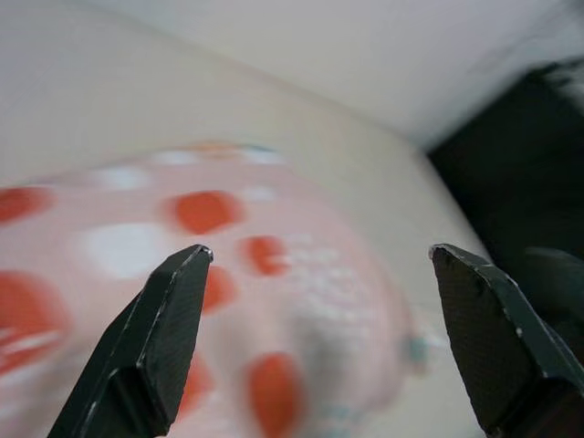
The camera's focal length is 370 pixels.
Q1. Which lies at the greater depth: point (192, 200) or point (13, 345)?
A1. The farther one is point (192, 200).

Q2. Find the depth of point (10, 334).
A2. 203 mm or so.

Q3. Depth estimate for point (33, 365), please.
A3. Depth: 200 mm.

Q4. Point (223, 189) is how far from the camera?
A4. It's 365 mm away.

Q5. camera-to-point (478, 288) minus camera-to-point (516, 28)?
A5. Roughly -855 mm.

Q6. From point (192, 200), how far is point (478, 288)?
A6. It comes to 282 mm.

